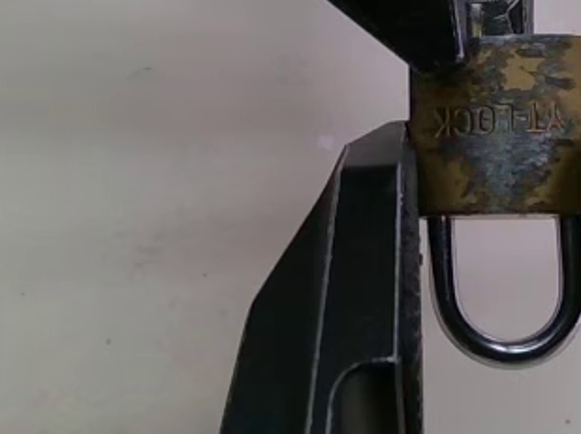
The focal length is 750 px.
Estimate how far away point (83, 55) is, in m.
0.21
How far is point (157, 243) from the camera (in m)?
0.19
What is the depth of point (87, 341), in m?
0.17
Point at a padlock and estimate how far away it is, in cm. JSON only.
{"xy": [501, 126], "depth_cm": 9.5}
